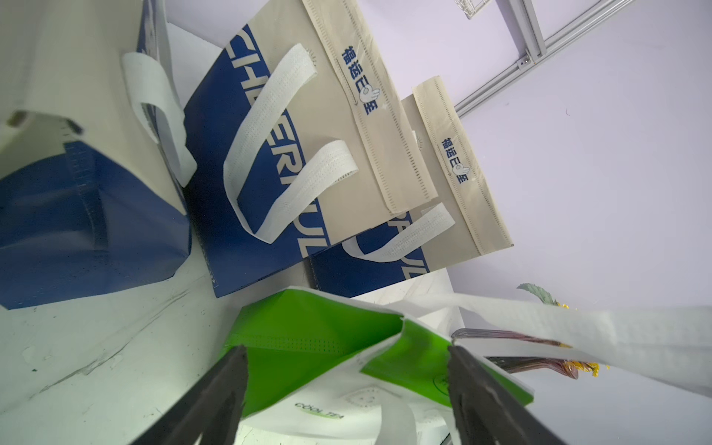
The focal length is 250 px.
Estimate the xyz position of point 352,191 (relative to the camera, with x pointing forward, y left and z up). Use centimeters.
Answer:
(19.4, -0.2, 2.1)

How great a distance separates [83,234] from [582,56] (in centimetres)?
92.2

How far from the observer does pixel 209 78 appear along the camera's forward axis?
0.792 feet

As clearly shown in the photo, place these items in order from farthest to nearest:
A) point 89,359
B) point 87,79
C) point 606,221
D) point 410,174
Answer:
point 606,221 → point 89,359 → point 410,174 → point 87,79

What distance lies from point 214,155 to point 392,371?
244 millimetres

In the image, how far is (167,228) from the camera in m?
0.165

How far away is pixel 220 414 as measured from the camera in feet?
0.255

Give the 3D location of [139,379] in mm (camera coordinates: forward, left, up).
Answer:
(233, 195, -139)

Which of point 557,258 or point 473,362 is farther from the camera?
point 557,258

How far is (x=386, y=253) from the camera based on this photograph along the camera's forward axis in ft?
0.939

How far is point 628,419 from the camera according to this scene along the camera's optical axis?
533 mm

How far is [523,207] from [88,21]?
2.639 ft

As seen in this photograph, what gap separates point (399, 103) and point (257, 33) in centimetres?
13.8

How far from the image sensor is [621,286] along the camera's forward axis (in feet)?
1.771

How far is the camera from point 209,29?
1.377ft

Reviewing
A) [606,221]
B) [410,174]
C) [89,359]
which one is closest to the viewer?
[410,174]

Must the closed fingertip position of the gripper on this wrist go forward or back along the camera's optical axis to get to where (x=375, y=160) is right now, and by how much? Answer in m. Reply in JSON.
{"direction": "forward", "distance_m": 0.088}

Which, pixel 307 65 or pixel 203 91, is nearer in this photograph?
pixel 307 65

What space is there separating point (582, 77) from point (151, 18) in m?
0.828

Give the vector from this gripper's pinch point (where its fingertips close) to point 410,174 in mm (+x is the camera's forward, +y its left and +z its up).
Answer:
(78, -42, 80)

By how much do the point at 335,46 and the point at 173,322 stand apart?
294 millimetres

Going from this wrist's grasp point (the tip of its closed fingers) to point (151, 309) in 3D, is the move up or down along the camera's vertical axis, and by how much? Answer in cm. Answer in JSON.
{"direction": "down", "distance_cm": 3.6}

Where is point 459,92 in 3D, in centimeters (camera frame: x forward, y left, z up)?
(72.7, -31.7, 34.6)

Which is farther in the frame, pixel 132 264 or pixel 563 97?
pixel 563 97

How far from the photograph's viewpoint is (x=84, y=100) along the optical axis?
0.223 ft

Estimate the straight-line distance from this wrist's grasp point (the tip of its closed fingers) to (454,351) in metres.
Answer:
0.038

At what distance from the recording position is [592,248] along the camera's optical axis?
0.574 m
